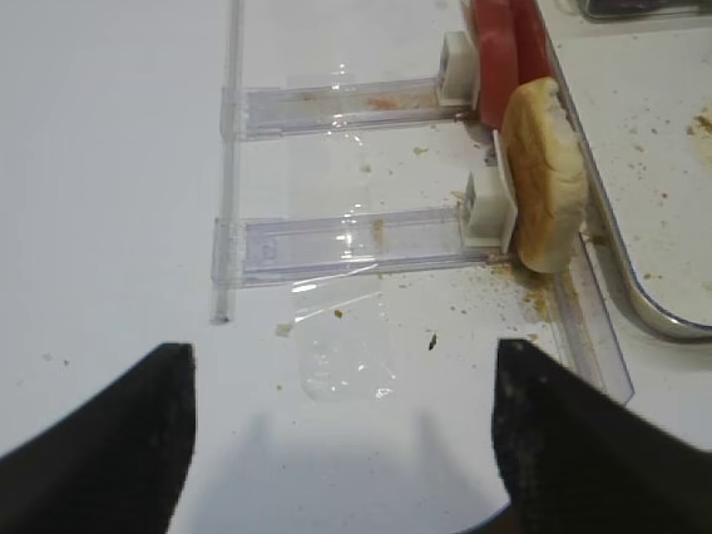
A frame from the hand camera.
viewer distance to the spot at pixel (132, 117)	35.9 centimeters
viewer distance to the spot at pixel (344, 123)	35.9 centimeters
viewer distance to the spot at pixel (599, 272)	29.3 centimeters
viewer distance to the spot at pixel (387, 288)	29.8 centimeters
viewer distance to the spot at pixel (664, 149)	32.6 centimeters
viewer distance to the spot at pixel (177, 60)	38.4 centimeters
